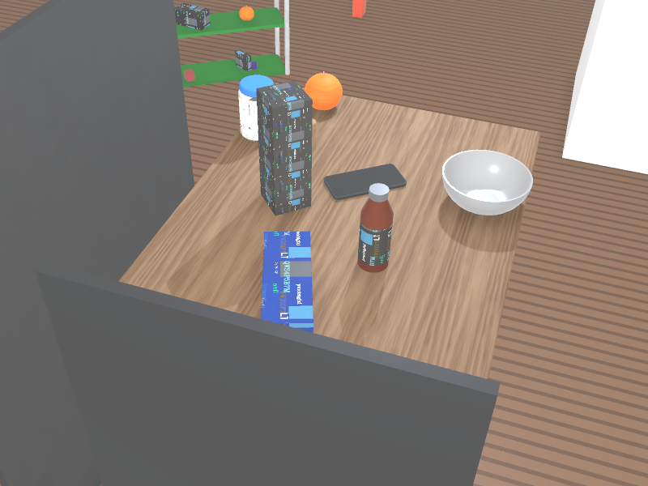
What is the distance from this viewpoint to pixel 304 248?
112.9 cm

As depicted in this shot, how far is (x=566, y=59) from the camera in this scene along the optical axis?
11.809ft

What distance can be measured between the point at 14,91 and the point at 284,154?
447 millimetres

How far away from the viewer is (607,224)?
8.663 feet

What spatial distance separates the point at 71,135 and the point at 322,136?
48.1 cm

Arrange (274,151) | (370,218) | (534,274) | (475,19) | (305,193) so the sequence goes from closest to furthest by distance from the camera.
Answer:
1. (370,218)
2. (274,151)
3. (305,193)
4. (534,274)
5. (475,19)

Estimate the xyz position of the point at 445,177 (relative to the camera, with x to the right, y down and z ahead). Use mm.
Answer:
(211, -114, 1300)

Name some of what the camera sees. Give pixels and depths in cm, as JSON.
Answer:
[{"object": "phone", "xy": [362, 181], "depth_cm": 137.6}]

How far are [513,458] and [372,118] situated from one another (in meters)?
0.962

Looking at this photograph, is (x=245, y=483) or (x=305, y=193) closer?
(x=245, y=483)

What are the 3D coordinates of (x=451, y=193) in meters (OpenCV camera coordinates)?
(0.220, -0.086, 1.288)

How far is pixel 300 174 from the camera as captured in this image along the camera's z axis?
1.273m

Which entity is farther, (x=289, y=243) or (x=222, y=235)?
(x=222, y=235)

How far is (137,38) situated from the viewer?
5.011 ft

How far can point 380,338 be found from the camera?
109.4cm

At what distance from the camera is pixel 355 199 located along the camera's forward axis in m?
1.347

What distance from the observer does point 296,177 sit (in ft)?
4.178

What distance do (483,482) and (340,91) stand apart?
102.4 centimetres
